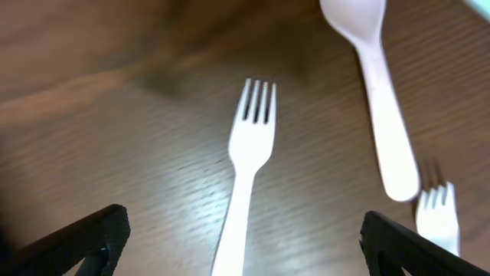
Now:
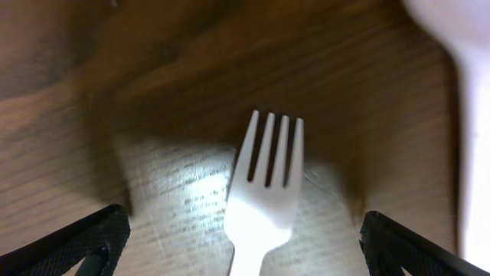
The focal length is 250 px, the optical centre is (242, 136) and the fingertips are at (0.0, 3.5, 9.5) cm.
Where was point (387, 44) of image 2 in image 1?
[319, 33]
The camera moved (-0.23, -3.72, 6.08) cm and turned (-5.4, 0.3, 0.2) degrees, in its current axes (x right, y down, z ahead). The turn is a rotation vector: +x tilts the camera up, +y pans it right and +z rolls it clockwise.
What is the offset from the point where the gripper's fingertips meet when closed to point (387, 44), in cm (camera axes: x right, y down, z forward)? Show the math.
In image 1: (319, 33)
Lens distortion: small
Corrected for the turn = (319, 33) rotated by (5.4, -0.3, -0.2) degrees = (321, 4)
Disparity in x = 321 - 387 = -66 px
Pixels from centre = 321 - 242 = 79 px
Depth = (focal length * move right - pixels from centre * move ahead) / disparity = (250 * (-0.23) - 79 * 6.08) / (-66) = (-57.5 - 480.32) / (-66) = -537.82 / (-66) = 8.1 cm
Right of the camera = (x - centre x) * depth / focal length = (387 - 242) * 8.1 / 250 = 4.7 cm
Down from the camera = (y - centre y) * depth / focal length = (44 - 136) * 8.1 / 250 = -3.0 cm
Offset = (right, down, depth) - fingertips = (4.7, -3.0, 8.1) - (0.0, 3.5, 9.5) = (4.7, -6.5, -1.4) cm
Between the fingers? no
